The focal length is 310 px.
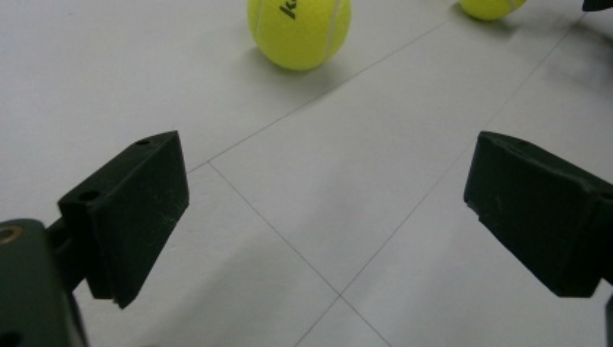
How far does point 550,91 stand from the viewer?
0.263 metres

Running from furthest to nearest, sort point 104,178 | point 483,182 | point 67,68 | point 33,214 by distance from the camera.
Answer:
point 67,68 → point 33,214 → point 483,182 → point 104,178

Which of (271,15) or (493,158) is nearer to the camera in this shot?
(493,158)

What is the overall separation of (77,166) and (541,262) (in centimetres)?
17.2

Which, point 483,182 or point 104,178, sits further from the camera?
point 483,182

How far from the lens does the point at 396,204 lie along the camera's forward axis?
16.3cm

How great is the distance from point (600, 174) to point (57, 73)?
342 millimetres

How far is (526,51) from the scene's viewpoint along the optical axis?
30.2cm

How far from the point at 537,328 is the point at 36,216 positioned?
0.713ft

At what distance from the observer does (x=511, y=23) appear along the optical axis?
13.19 inches

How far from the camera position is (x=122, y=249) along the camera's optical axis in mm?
64

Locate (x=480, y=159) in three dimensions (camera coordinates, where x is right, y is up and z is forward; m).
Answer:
(0.050, 0.004, 0.088)

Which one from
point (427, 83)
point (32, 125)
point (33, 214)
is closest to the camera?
point (33, 214)

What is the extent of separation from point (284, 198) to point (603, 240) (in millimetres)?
114

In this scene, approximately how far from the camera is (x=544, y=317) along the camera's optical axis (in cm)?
14.2

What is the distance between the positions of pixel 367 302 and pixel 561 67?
313mm

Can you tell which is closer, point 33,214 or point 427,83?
point 33,214

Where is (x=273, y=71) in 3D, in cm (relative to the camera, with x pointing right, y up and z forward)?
(-2.1, 6.8, 20.9)

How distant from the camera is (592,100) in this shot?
0.876 feet

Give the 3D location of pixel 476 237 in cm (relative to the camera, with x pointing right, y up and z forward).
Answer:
(8.8, -3.3, 16.0)

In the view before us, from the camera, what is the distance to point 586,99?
10.48 inches

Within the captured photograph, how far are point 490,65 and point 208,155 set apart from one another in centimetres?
25.3

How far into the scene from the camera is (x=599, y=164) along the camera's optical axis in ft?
0.707
